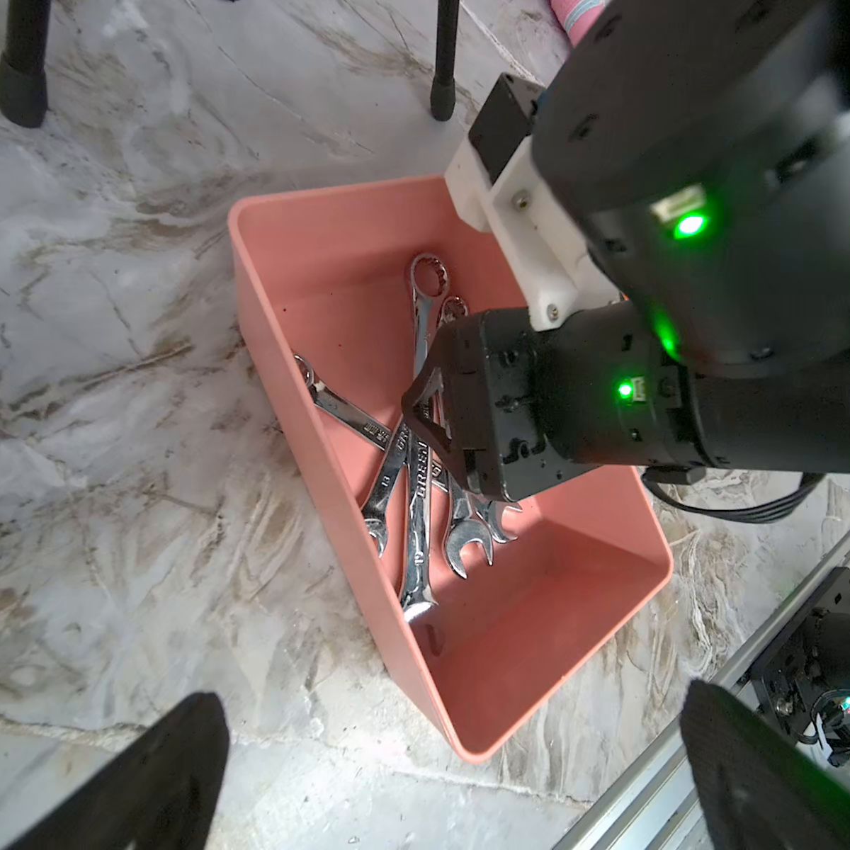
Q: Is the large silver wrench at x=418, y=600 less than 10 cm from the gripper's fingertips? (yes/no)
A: No
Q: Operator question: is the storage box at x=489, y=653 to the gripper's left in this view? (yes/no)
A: No
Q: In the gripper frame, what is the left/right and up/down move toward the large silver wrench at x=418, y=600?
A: Left 2.1 cm, then down 10.7 cm
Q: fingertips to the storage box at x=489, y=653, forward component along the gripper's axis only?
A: 12.3 cm
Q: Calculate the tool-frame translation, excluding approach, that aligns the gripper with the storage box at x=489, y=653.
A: Right 1.8 cm, then down 12.8 cm
